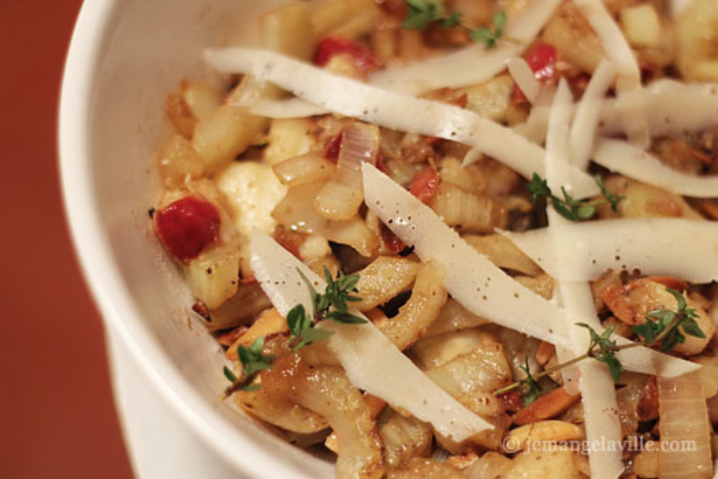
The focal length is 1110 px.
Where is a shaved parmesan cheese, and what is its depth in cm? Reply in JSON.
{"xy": [391, 110], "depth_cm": 24.5}
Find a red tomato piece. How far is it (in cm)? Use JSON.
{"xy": [188, 226], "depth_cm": 23.0}
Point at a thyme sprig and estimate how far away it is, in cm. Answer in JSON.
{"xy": [606, 348], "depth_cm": 21.7}
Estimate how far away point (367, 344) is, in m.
0.216
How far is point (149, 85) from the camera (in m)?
0.241
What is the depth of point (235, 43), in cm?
26.3
